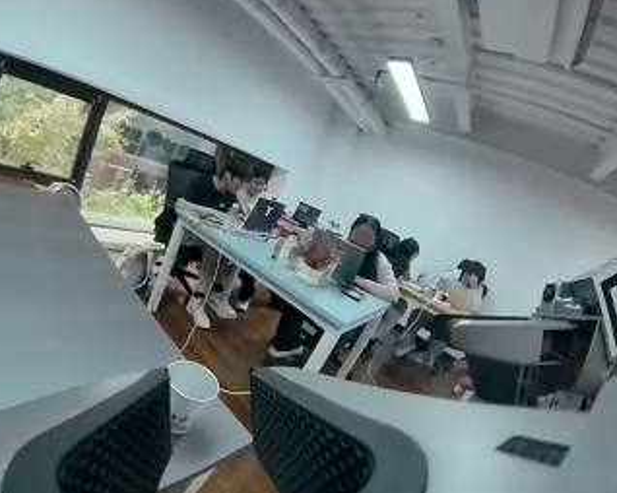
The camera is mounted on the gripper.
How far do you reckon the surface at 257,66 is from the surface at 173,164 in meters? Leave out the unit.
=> 1.64
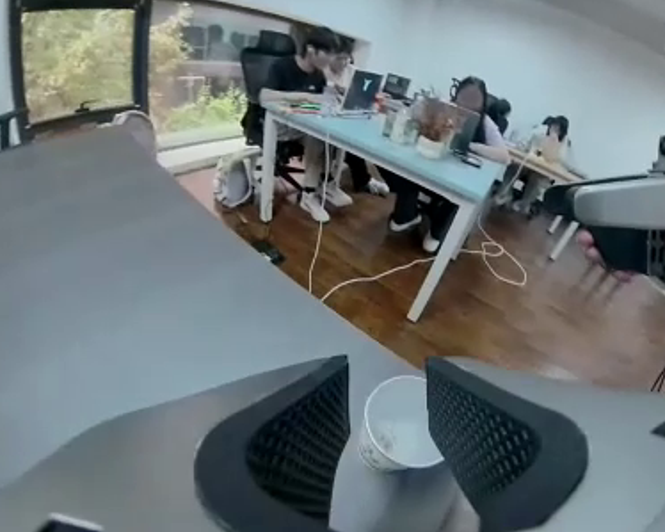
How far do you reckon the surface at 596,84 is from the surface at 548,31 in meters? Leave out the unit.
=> 0.99
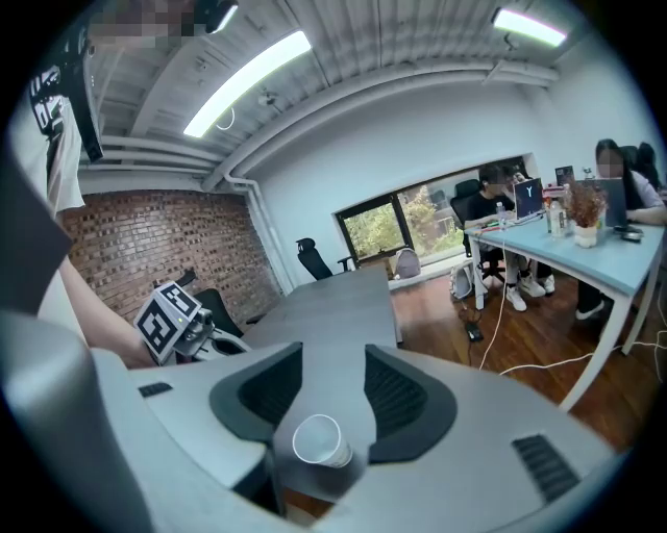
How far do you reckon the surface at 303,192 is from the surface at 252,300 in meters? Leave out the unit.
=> 1.74
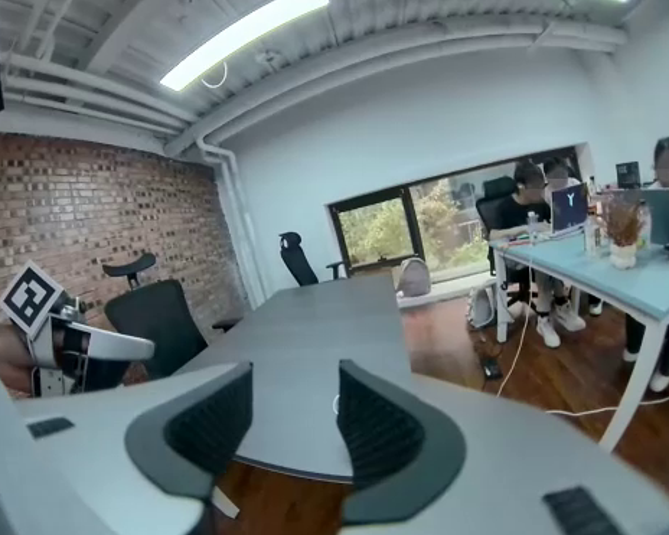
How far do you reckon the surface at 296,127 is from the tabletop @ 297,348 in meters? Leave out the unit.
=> 2.41
